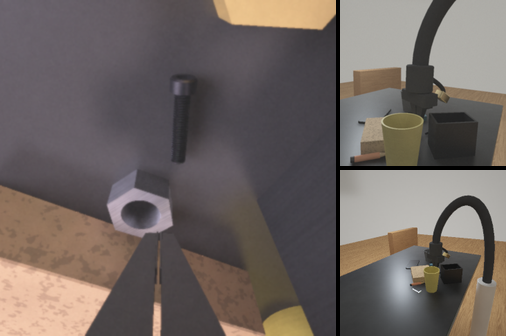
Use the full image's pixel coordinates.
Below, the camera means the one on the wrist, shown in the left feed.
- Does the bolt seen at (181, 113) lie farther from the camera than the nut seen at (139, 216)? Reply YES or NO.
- NO
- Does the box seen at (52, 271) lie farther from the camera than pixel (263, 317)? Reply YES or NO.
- NO
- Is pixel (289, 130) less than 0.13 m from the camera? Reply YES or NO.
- YES
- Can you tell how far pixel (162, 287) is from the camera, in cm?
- 8.2 cm
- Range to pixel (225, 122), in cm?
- 10.2 cm
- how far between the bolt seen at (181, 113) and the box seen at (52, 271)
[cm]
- 7.7 cm
